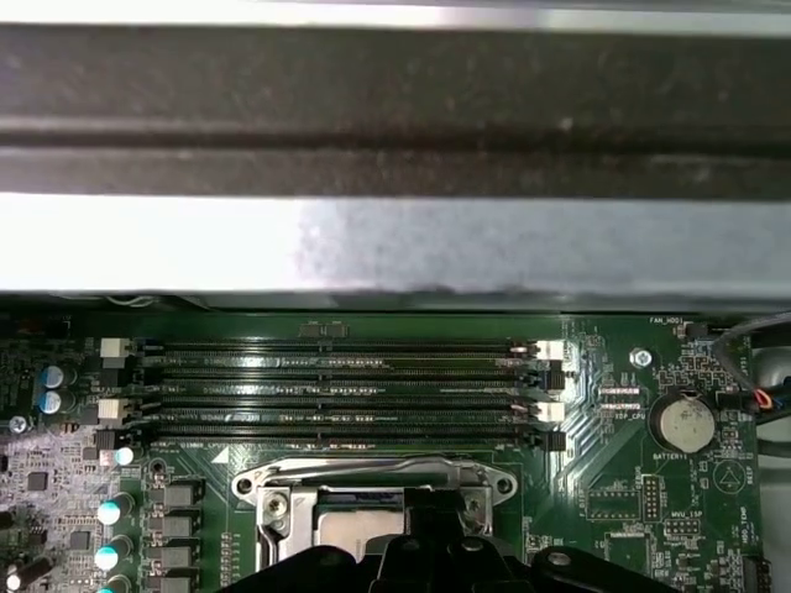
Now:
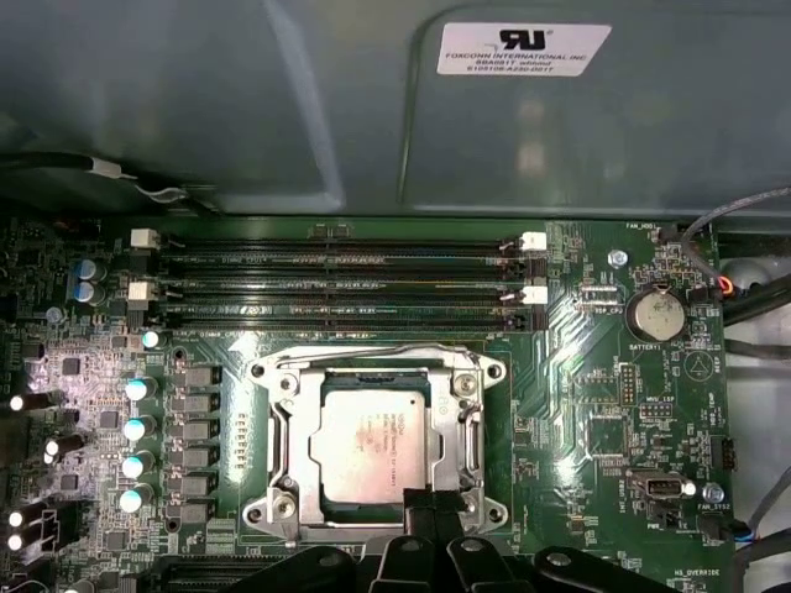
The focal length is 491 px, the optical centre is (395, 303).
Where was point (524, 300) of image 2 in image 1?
[539, 416]
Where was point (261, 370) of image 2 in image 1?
[248, 484]
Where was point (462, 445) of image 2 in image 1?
hidden
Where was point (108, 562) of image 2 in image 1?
out of view
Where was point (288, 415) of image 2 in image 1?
[278, 538]
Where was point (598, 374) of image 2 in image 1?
[619, 487]
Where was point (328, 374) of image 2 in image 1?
[321, 493]
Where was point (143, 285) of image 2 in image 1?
[115, 404]
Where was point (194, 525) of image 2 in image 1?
out of view
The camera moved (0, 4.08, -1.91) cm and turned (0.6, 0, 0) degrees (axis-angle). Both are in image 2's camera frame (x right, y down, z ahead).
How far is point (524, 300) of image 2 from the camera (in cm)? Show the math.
Match in image 1: (539, 416)
Lens distortion: small
With the camera's turn undone = (539, 416) rotated by (-0.6, 0, 0) degrees = (539, 421)
Parallax in y = 421 - 300 = 121 px
Pixels from centre = 421 - 303 = 118 px
Depth = (focal length * move down - pixels from centre * move ahead) / parallax = (491 * 4.08 - 118 * (-1.91)) / 121 = (2003.28 - (-225.38)) / 121 = 2228.66 / 121 = 18.4 cm
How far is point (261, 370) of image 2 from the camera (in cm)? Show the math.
Match in image 1: (248, 484)
Lens distortion: small
With the camera's turn undone = (248, 484) rotated by (-0.6, 0, 0) degrees = (247, 490)
Parallax in y = 490 - 370 = 120 px
Pixels from centre = 490 - 303 = 187 px
Depth = (focal length * move down - pixels from centre * move ahead) / parallax = (491 * 4.08 - 187 * (-1.91)) / 120 = (2003.28 - (-357.17)) / 120 = 2360.45 / 120 = 19.7 cm
